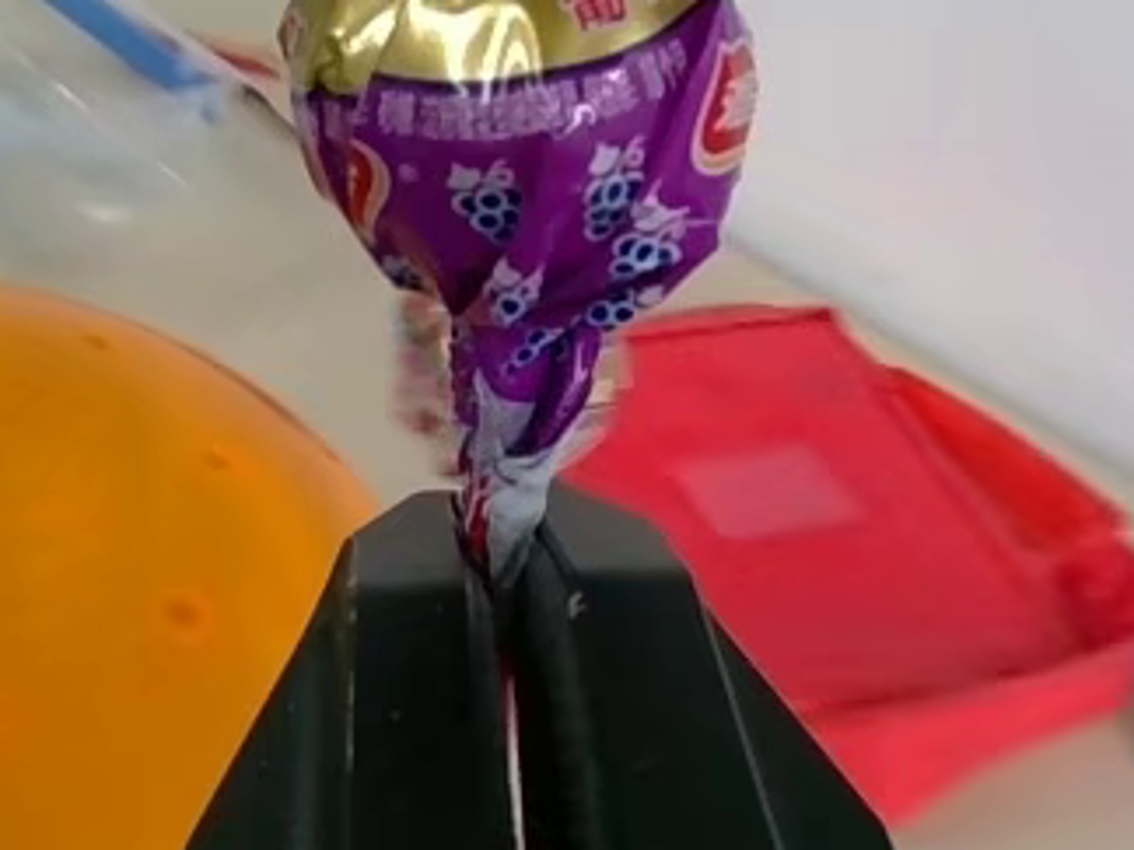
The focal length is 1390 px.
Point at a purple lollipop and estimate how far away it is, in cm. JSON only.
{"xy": [526, 106], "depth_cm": 7.8}
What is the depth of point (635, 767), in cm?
6.6
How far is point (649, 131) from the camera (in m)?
0.080
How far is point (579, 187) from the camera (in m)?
0.080
